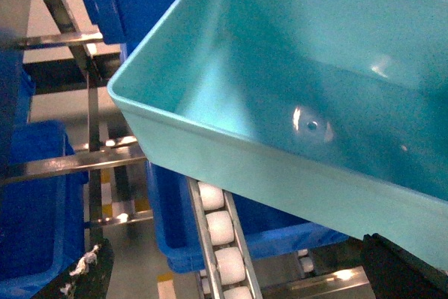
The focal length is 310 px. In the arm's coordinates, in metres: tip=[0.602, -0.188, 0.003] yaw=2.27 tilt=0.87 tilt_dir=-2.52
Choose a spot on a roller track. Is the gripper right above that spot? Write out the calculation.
Roller track: pixel (227, 271)
Going straight down, the gripper lands at: (212, 268)
Gap right in the image ~ 0.012 m
Gap up in the image ~ -0.002 m
Image right, in the arm's axes = (cos(yaw), sin(yaw)) = (cos(2.27), sin(2.27)) = (-0.644, 0.765)
Image up, in the arm's axes = (-sin(yaw), cos(yaw)) = (-0.765, -0.644)
Move = gap right * image right + gap up * image up = 0.012 * (-0.644, 0.765) + (-0.002) * (-0.765, -0.644) = (-0.006, 0.010) m
Goal = tip + move = (0.602, -0.188) + (-0.006, 0.010) = (0.596, -0.178) m
Distance to move = sqrt((-0.006)**2 + 0.010**2) = 0.012 m
Lined up (within 0.02 m)? 0.012 < 0.02, so yes
